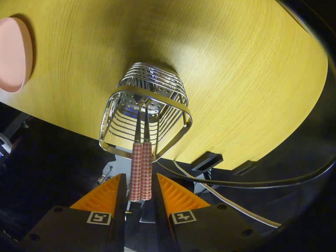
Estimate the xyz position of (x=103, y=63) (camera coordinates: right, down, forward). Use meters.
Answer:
(-0.090, -0.106, 0.173)

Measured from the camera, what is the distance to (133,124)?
10.49 inches

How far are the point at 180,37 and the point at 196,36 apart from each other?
23 millimetres

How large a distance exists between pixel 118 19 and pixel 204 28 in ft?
0.36

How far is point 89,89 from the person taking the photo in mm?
208

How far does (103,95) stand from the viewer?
0.717 feet

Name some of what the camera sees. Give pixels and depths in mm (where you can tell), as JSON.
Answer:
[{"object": "tabletop", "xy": [248, 68], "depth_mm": 176}, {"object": "wire cutlery holder", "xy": [145, 109]}, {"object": "pink plate", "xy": [8, 54]}, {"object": "table", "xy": [226, 60], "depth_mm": 170}]

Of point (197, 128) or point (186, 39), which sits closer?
point (186, 39)

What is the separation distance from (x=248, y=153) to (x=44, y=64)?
1.727ft

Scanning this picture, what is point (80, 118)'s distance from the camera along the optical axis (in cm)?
26.2

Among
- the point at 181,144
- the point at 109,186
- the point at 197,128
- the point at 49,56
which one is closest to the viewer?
the point at 109,186

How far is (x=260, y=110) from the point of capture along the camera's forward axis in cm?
23.5

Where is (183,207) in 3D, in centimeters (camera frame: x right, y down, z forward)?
(1.5, 6.5, 8.5)

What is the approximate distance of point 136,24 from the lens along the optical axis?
132mm

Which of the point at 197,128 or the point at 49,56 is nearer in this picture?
the point at 49,56

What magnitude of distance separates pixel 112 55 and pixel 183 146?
25.4 centimetres

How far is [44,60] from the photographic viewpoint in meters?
0.15

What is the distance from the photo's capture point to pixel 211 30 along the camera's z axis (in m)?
0.14
